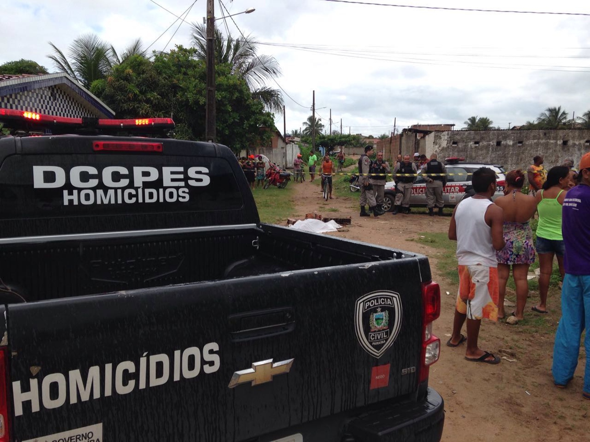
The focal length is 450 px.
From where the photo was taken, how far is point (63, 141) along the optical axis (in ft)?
9.07

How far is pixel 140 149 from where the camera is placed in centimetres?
299

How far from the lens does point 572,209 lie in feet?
11.6

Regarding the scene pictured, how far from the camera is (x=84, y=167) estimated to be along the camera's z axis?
2828mm

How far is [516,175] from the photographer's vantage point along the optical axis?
16.0 ft

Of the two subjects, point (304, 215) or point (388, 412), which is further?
point (304, 215)

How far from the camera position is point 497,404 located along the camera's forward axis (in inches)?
142

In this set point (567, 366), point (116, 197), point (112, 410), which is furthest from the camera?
point (567, 366)

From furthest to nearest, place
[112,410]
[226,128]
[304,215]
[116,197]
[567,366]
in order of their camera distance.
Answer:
[226,128]
[304,215]
[567,366]
[116,197]
[112,410]

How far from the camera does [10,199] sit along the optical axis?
104 inches

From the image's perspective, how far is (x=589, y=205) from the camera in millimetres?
3424

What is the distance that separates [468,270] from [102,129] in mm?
3402

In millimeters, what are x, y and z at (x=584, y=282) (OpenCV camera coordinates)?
(2221, 471, 3475)

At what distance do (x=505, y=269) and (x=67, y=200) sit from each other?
4.53 meters

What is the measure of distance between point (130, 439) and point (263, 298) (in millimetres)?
631

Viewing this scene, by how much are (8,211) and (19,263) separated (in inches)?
12.9

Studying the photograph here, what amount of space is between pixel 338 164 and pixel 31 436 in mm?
35964

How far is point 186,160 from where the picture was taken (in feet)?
10.4

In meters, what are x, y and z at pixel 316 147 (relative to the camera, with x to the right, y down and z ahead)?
(2.80, -9.65, 59.50)

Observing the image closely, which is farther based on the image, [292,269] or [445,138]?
[445,138]

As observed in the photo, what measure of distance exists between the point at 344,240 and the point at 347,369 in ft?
2.92

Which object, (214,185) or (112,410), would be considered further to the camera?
(214,185)

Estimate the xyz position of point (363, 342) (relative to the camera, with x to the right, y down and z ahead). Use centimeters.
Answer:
(29, 52, 194)
